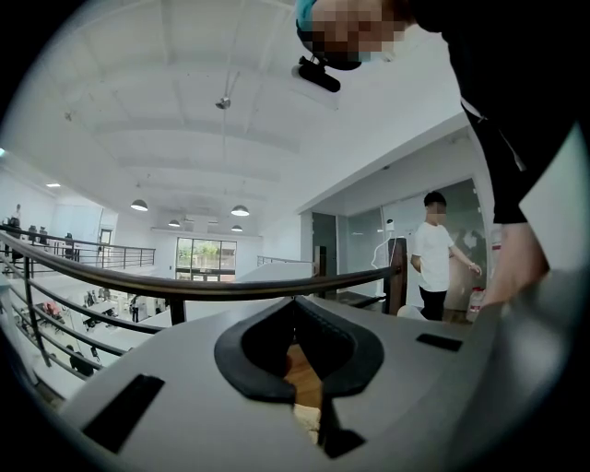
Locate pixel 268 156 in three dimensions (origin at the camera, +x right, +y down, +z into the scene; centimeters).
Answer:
(-65.0, -195.5, 331.7)

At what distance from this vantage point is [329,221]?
13.002 feet

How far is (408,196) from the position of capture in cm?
243.9

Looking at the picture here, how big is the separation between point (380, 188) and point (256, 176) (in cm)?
341.8

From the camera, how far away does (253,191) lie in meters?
4.957

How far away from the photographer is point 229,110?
193.3cm

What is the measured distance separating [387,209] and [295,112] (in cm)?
295.4

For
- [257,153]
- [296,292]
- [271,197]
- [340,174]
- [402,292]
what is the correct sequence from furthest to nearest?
1. [271,197]
2. [257,153]
3. [340,174]
4. [402,292]
5. [296,292]

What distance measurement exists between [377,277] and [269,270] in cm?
155.2

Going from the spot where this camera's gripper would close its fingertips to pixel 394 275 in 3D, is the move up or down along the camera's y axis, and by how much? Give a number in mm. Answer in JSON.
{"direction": "down", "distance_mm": 330}

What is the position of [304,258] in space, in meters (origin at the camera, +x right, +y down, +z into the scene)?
(0.266, 0.667, 3.384)

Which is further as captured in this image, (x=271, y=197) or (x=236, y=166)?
(x=271, y=197)

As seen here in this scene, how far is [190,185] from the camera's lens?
4176 mm

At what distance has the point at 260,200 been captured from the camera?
206.58 inches

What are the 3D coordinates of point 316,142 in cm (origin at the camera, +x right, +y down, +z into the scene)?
(43.6, -171.0, 237.8)

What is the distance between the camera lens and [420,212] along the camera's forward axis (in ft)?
7.468

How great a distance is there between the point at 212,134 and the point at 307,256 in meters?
3.550

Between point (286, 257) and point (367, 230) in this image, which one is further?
point (286, 257)

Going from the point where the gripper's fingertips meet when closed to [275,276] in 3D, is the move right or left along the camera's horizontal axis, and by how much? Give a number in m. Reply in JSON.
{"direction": "left", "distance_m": 0.300}

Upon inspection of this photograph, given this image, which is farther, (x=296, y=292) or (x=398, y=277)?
(x=398, y=277)

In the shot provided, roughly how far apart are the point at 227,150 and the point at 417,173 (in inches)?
170.94

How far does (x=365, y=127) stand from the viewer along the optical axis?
1.369 metres

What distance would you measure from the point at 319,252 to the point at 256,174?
3.070 metres

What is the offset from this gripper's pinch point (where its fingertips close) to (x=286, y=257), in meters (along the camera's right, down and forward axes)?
(-0.240, 0.739, 4.061)

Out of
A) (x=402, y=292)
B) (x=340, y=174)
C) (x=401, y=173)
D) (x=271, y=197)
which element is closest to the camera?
(x=402, y=292)

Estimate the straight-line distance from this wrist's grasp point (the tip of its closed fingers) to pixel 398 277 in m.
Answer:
1.369

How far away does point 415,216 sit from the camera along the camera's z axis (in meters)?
2.391
